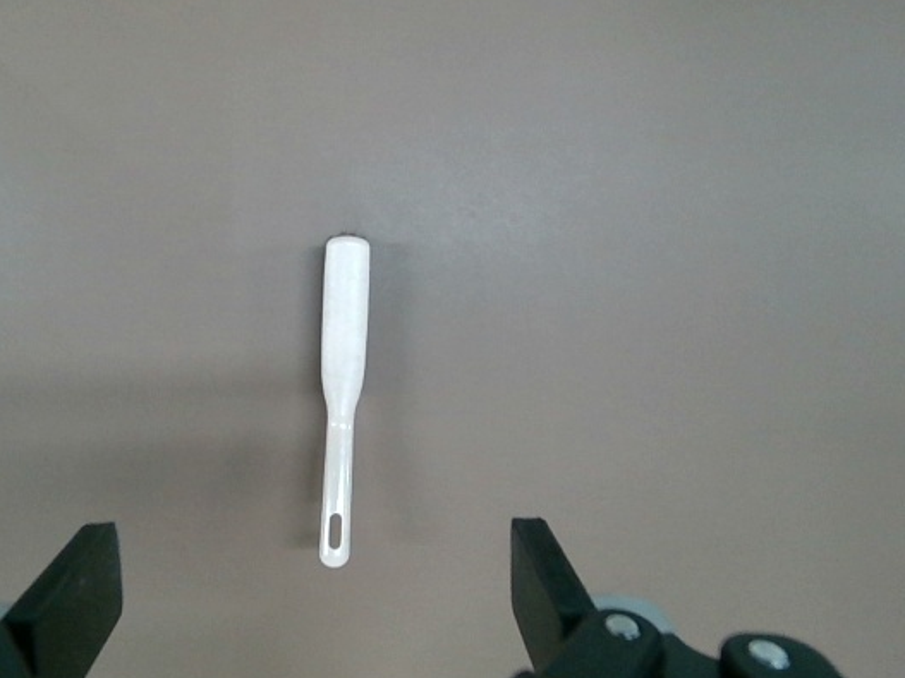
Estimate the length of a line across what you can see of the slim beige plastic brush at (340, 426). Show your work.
Actual size ≈ 27.7 cm
Endpoints: (336, 567), (347, 236)
Size in the image = √((347 - 336)² + (567 - 236)²) = 331 px
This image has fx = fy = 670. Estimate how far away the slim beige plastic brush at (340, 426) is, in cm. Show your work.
Depth = focal length · actual size / size in the image = 670 · 27.7 / 331 = 56.1 cm
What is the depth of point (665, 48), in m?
0.62
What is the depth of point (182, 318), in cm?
62.2
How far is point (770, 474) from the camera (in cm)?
63.0
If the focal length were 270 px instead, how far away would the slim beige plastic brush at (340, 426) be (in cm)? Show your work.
Depth = focal length · actual size / size in the image = 270 · 27.7 / 331 = 22.6 cm
